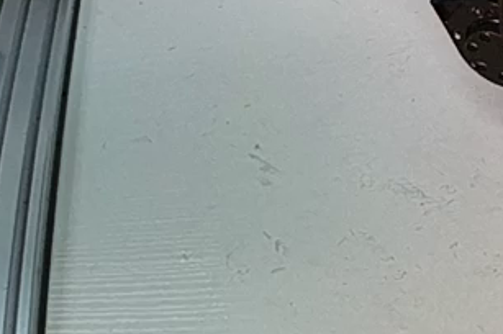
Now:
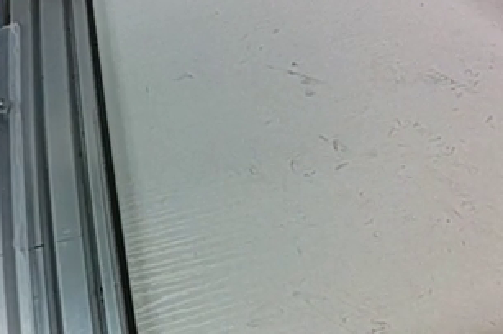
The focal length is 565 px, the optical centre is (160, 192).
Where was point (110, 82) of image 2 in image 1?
[71, 131]
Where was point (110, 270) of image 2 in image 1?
[26, 330]
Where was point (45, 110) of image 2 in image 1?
[2, 149]
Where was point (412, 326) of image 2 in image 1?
out of view
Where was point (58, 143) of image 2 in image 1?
[6, 187]
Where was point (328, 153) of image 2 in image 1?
[268, 253]
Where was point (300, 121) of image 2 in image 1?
[247, 212]
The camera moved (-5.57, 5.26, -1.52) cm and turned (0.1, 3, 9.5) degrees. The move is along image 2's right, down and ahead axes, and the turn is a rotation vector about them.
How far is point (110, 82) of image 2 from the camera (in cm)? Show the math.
In image 1: (71, 131)
Lens distortion: small
Corrected for the turn = (71, 131) rotated by (-0.1, -3, -9.5) degrees = (32, 150)
Disparity in x = 32 − 110 = -78 px
Pixels from centre = 32 − 160 = -128 px
Depth = (focal length × move right − pixels from centre × move ahead) ÷ disparity = (565 × (-5.57) − (-128) × (-1.52)) ÷ (-78) = (-3147.05 − 194.56) ÷ (-78) = -3341.61 ÷ (-78) = 42.8 cm
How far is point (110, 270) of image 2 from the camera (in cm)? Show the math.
In image 1: (26, 330)
Lens distortion: too large to triangulate
Estimated depth ≈ 35.5 cm
